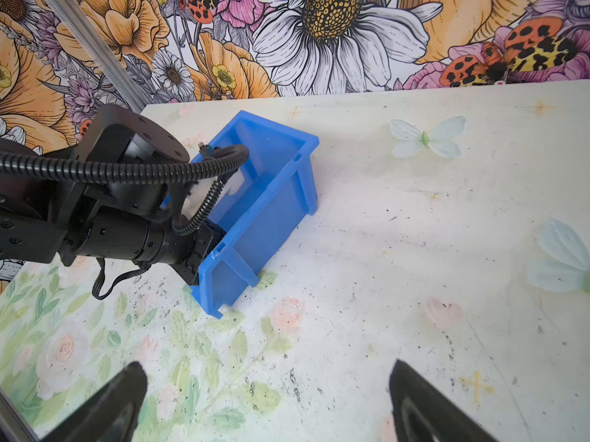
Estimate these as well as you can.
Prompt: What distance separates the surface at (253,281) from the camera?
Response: 34.2 cm.

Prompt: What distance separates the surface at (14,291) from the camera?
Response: 47.4 cm.

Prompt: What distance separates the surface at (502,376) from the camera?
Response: 25.4 cm.

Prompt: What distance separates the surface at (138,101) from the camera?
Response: 75.7 cm.

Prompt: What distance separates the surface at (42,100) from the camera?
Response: 55.7 cm.

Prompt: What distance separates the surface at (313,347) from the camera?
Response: 29.8 cm.

